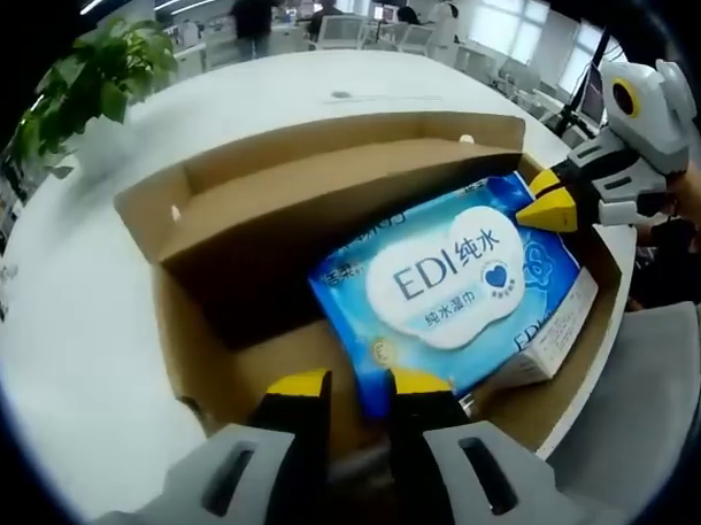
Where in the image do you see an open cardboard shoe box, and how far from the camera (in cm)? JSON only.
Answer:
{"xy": [213, 207], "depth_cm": 13.9}

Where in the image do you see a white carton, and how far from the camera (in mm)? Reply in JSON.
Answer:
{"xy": [552, 333], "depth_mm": 107}

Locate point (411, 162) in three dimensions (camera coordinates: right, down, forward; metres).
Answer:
(0.038, -0.062, 0.138)

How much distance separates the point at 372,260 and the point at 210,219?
0.311 feet

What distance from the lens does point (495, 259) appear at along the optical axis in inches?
5.32

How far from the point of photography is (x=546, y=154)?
0.387 meters

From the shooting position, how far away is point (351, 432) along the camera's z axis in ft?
0.421

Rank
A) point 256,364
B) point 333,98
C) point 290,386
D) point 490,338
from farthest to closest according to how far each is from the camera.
point 333,98
point 256,364
point 490,338
point 290,386

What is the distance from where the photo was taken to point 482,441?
0.158 feet

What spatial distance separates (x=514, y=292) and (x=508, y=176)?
0.086 m

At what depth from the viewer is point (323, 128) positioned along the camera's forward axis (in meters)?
0.235

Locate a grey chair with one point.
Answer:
(661, 379)

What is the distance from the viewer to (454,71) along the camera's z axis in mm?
695

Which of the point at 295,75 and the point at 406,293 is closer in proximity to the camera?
the point at 406,293

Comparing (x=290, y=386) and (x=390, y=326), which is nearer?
(x=290, y=386)

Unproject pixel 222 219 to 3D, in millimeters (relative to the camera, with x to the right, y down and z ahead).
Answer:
(-64, -21, 108)

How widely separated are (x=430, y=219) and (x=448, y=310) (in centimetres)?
5.7

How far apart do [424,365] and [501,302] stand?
6.1cm

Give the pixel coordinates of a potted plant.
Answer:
[98,69]

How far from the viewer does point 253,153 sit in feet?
0.706

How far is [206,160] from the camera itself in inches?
7.66
